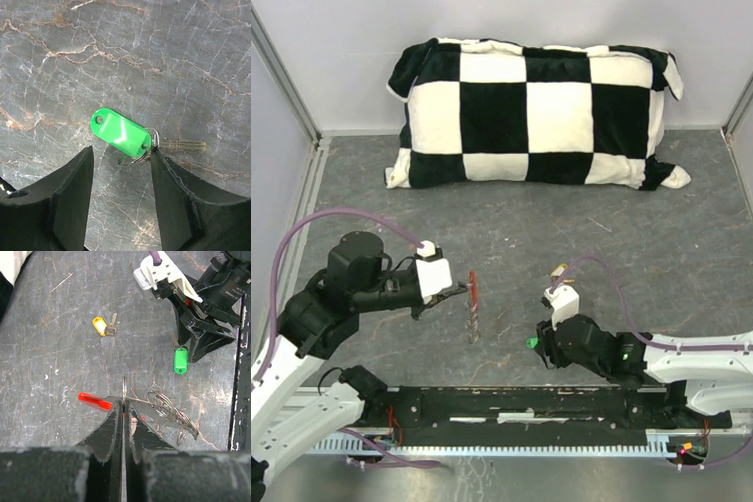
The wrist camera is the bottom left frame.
**Am I right that point [27, 374] is closer to the camera than point [201, 409], or not?**
nope

**Estimate the distance from the camera to point [3, 380]. In cm, please.**
Looks like 48.3 cm.

**Kindly provide the distance between point [242, 273] and point [201, 409]. In cm, please.**
The distance is about 20.7 cm.

**What's the depth of point [62, 422] in this frame? In cm, please.**
Roughly 42.2 cm.

**What's the distance from my viewpoint to point [146, 402]? In cm, please.**
39.4 cm, roughly.

**Is point [242, 273] less than 40 cm from the camera?**
yep

**Tell me how far into the scene point [246, 333] sits, measured from the camera. In cm, please.**
About 39.0 cm.

**Can you estimate how far point [62, 422] is from point [146, 402]? In cm, please.**
Roughly 16.3 cm.

